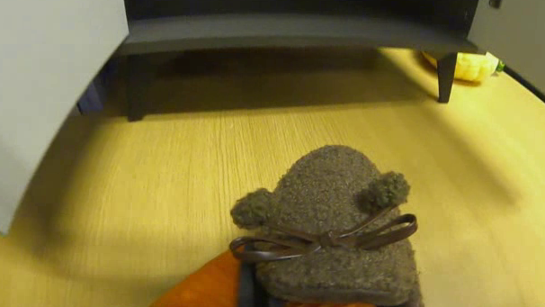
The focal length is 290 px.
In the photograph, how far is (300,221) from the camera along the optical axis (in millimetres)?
131

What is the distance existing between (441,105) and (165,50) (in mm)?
416

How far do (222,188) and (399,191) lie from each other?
19.4 centimetres

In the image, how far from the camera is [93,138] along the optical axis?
321mm

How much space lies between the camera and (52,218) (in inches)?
9.11

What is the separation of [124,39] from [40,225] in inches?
9.71

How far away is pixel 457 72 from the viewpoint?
0.443 metres

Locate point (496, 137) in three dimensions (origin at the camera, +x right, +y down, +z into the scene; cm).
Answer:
(35.7, -1.1, 35.7)

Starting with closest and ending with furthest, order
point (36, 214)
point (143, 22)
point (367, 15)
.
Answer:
point (36, 214), point (143, 22), point (367, 15)

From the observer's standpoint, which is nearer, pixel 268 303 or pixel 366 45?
pixel 268 303

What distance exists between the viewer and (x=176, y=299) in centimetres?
9.3

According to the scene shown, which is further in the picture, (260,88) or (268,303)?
(260,88)

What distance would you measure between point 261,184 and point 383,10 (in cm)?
36.7

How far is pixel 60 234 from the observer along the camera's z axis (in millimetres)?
221

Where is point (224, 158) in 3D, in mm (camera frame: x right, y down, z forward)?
(-53, 6, 316)

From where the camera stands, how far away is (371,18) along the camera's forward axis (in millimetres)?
346

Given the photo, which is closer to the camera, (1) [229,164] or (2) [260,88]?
(1) [229,164]

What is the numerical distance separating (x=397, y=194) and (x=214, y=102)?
0.313m

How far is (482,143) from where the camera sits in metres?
0.346

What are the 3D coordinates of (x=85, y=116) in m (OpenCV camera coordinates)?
(-0.267, -0.050, 0.348)

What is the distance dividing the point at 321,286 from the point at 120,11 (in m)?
0.303

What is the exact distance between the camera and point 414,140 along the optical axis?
346mm

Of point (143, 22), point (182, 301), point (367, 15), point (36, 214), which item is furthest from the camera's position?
point (367, 15)
